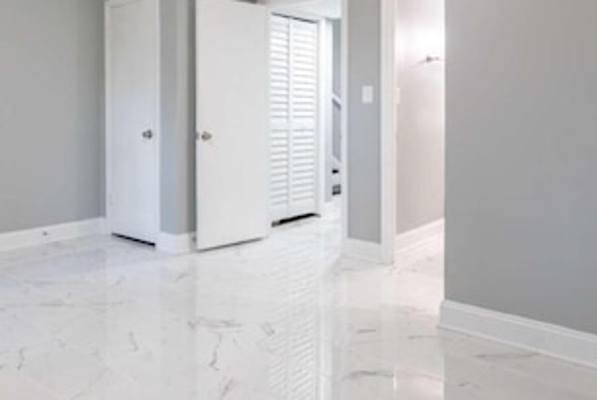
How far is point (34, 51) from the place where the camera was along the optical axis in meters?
4.02

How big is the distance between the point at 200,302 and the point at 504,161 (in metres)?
1.76

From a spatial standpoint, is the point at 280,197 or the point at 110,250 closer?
the point at 110,250

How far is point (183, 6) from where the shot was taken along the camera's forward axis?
400cm

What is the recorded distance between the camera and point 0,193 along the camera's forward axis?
3955mm

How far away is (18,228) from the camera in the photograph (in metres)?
4.11

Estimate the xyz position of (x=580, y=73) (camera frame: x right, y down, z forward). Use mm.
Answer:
(1204, -578, 2655)

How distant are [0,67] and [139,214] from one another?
1.63 metres

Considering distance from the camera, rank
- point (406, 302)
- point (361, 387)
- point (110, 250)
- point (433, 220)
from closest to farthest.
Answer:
point (361, 387) < point (406, 302) < point (110, 250) < point (433, 220)

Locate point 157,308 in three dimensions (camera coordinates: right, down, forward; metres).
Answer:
(-0.80, 0.60, 3.10)

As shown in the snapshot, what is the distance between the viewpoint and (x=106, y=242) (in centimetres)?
448

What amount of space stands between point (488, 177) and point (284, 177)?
2820 millimetres

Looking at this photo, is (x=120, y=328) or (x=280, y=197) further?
(x=280, y=197)

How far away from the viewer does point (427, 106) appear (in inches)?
192

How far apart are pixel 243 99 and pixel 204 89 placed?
0.43m

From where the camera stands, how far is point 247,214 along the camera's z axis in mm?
4677

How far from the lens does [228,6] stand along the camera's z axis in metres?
4.25

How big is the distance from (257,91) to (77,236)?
1986 mm

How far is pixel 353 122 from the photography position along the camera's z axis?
4.32 metres

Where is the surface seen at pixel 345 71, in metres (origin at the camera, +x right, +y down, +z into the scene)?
(0.34, -1.00, 4.28)

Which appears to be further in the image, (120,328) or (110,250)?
(110,250)

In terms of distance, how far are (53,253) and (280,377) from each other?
2377mm

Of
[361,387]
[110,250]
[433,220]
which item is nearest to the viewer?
[361,387]
